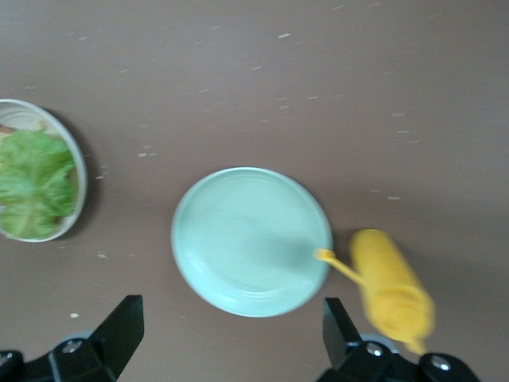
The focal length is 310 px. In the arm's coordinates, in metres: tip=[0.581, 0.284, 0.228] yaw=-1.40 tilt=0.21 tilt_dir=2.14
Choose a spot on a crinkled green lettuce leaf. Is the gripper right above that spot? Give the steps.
Crinkled green lettuce leaf: pixel (37, 192)
Going straight down, the gripper lands at: (281, 205)
Offset right in the image ≈ -0.330 m
Offset up in the image ≈ 0.012 m
Image right, in the arm's axes = (cos(yaw), sin(yaw)) = (cos(-1.40), sin(-1.40)) = (0.170, -0.985)
Image up, in the arm's axes = (-sin(yaw), cos(yaw)) = (0.985, 0.170)
Move = offset right · image right + offset up · image up = -0.330 · (0.170, -0.985) + 0.012 · (0.985, 0.170) = (-0.044, 0.327) m
New position = tip + move = (0.581, 0.284) + (-0.044, 0.327) = (0.537, 0.611) m
Distance to move = √((-0.044)² + 0.327²) = 0.330 m
Lined up (within 0.02 m)? 0.330 ≥ 0.02, so no
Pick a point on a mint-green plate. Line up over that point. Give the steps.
Mint-green plate: pixel (250, 228)
Going straight down, the gripper lands at: (281, 205)
Offset right in the image ≈ -0.040 m
Offset up in the image ≈ -0.034 m
Image right, in the arm's axes = (cos(yaw), sin(yaw)) = (cos(-1.40), sin(-1.40)) = (0.170, -0.985)
Image up, in the arm's axes = (-sin(yaw), cos(yaw)) = (0.985, 0.170)
Move = offset right · image right + offset up · image up = -0.040 · (0.170, -0.985) + (-0.034) · (0.985, 0.170) = (-0.040, 0.034) m
New position = tip + move = (0.581, 0.284) + (-0.040, 0.034) = (0.541, 0.318) m
Distance to move = √((-0.040)² + 0.034²) = 0.052 m
Lined up before the move (within 0.02 m)? 0.052 ≥ 0.02, so no
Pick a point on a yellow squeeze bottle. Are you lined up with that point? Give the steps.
Yellow squeeze bottle: pixel (398, 305)
Going straight down, the gripper lands at: (281, 205)
Offset right in the image ≈ 0.107 m
Offset up in the image ≈ -0.045 m
Image right, in the arm's axes = (cos(yaw), sin(yaw)) = (cos(-1.40), sin(-1.40)) = (0.170, -0.985)
Image up, in the arm's axes = (-sin(yaw), cos(yaw)) = (0.985, 0.170)
Move = offset right · image right + offset up · image up = 0.107 · (0.170, -0.985) + (-0.045) · (0.985, 0.170) = (-0.026, -0.113) m
New position = tip + move = (0.581, 0.284) + (-0.026, -0.113) = (0.555, 0.171) m
Distance to move = √((-0.026)² + (-0.113)²) = 0.116 m
Lined up (within 0.02 m)? 0.116 ≥ 0.02, so no
